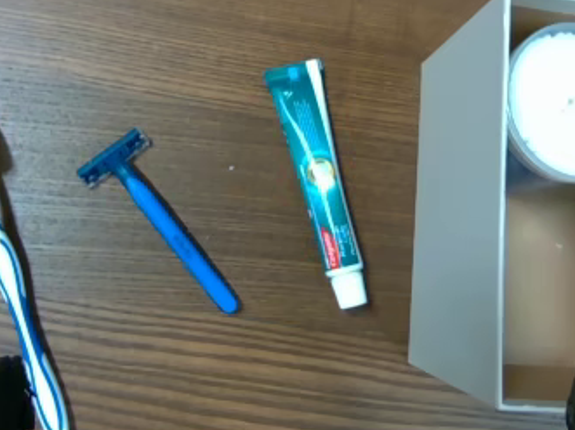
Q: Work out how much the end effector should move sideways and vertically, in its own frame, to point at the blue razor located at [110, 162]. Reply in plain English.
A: To line the gripper up with the blue razor located at [110, 162] in its own frame, it should move 10.3 centimeters left and 4.9 centimeters down.
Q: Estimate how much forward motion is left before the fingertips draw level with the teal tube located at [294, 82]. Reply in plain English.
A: The forward offset of the teal tube located at [294, 82] from the gripper's fingertips along the gripper's pointing direction is 25.2 centimeters.
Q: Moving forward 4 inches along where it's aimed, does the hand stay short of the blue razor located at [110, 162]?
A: Yes.
